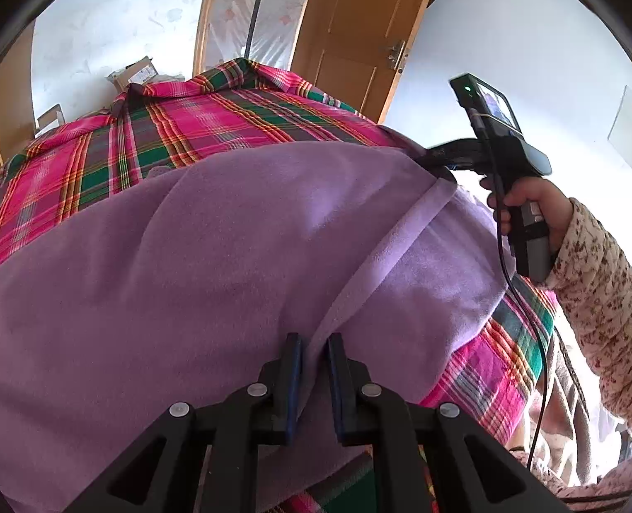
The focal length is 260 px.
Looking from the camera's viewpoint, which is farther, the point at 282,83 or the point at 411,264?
the point at 282,83

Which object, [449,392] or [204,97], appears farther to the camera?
[204,97]

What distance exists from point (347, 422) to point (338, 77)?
65.30 inches

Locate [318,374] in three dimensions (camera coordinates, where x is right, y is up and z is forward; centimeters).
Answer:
(0.1, -5.7, 11.3)

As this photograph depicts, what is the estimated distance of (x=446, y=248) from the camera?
216 millimetres

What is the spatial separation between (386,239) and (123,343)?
6.98 inches

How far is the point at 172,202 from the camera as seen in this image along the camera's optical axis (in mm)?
126

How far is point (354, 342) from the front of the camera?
0.14 meters

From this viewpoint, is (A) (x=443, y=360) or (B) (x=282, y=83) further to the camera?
(B) (x=282, y=83)

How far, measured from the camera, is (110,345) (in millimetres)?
91

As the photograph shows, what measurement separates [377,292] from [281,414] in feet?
0.37

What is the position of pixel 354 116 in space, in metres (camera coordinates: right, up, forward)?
(0.080, 0.293, 0.470)

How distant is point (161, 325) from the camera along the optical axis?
10.6 cm

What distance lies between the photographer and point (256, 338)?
0.381ft

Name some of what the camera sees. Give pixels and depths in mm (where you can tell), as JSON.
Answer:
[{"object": "floral sleeve", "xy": [600, 281]}, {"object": "black cable", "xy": [521, 306]}, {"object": "wooden door", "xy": [352, 45]}, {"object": "lilac fleece garment", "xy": [219, 248], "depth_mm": 129}]

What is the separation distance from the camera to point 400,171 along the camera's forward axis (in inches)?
9.08

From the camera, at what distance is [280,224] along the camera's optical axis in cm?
15.1

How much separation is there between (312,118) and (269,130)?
115mm
